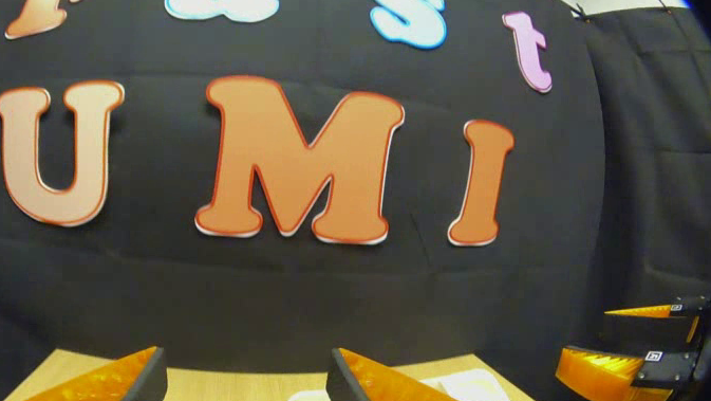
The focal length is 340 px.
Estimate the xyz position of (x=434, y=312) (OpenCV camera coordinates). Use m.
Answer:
(0.211, 0.301, 0.781)

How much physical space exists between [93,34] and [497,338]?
136.5cm

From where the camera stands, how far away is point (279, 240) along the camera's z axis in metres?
0.63

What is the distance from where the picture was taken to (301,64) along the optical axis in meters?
0.61

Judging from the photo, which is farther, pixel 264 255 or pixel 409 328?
pixel 409 328

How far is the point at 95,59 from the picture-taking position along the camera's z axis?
465 mm

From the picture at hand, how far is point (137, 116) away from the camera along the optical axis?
1.646ft

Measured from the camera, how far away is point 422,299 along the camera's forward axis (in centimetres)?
75.8

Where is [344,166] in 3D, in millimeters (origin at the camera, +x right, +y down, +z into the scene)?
(-19, -73, 642)

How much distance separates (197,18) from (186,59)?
0.362 ft

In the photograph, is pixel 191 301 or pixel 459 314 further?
pixel 459 314

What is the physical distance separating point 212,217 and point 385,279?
389 millimetres

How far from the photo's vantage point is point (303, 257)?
65.4 centimetres

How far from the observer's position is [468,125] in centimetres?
71.9

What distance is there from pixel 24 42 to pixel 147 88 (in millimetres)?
386

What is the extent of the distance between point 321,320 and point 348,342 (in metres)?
0.10

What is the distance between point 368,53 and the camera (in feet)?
2.14

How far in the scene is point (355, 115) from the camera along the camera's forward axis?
0.64m

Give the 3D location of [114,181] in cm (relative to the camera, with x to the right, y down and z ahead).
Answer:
(-43.5, -4.5, 50.2)

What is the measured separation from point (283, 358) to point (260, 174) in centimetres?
48.2

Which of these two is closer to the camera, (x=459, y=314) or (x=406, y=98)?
(x=406, y=98)
